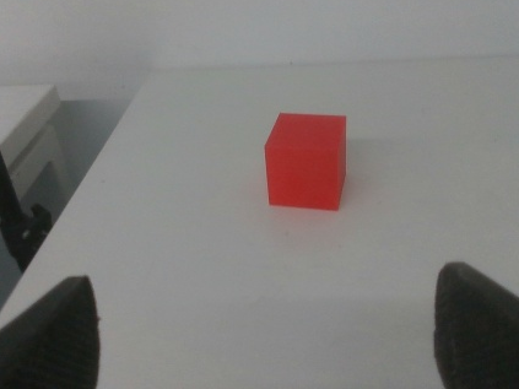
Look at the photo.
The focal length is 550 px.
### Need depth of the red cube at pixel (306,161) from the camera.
37.3 centimetres

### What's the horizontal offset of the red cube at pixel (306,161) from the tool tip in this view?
Right 3.1 centimetres

